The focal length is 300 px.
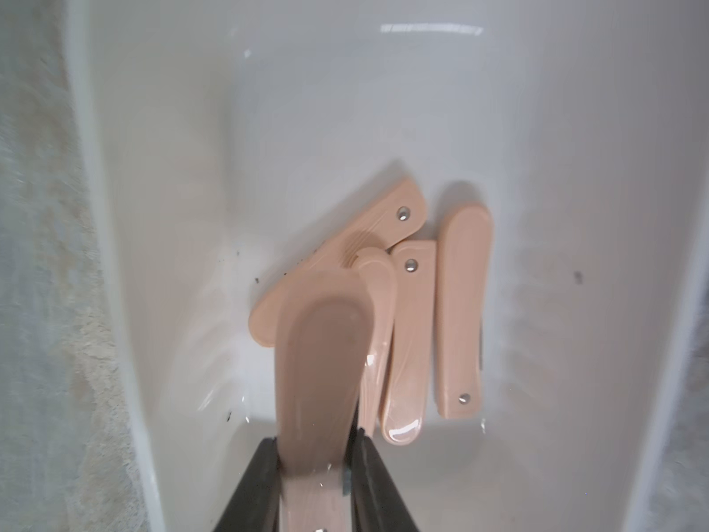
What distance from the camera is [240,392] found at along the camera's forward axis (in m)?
0.153

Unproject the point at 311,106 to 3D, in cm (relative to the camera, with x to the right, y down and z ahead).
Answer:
(-2.0, -6.5, 13.1)

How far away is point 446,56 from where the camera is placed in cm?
13.1

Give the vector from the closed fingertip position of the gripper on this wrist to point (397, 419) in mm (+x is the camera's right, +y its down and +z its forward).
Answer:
(32, 19, 60)

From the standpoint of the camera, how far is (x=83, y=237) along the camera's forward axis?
134 mm

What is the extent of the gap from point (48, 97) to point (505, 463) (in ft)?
0.937

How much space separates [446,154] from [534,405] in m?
0.127

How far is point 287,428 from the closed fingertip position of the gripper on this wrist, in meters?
0.016

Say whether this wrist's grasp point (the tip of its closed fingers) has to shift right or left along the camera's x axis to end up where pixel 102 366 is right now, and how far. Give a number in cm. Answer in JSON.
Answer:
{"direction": "left", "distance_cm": 12.7}

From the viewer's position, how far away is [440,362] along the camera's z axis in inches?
5.60

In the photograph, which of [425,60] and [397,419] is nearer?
[425,60]

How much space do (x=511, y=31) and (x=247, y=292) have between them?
154mm

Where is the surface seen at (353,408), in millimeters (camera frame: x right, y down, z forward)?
(-1, 42, 92)

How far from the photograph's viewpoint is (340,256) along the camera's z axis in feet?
0.432

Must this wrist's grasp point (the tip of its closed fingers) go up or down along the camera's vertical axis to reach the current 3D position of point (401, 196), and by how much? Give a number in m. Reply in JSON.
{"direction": "up", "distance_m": 0.082}

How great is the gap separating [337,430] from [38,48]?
19.4 cm

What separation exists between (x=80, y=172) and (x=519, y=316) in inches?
8.67

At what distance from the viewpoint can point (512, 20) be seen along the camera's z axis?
5.17 inches

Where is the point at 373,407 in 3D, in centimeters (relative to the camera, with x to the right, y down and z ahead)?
(0.9, 6.6, 14.8)

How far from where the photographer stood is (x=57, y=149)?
0.414ft

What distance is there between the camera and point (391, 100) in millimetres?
132

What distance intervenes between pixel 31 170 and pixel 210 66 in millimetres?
99

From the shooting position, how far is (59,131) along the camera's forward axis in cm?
12.5

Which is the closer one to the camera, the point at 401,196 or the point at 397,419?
the point at 401,196
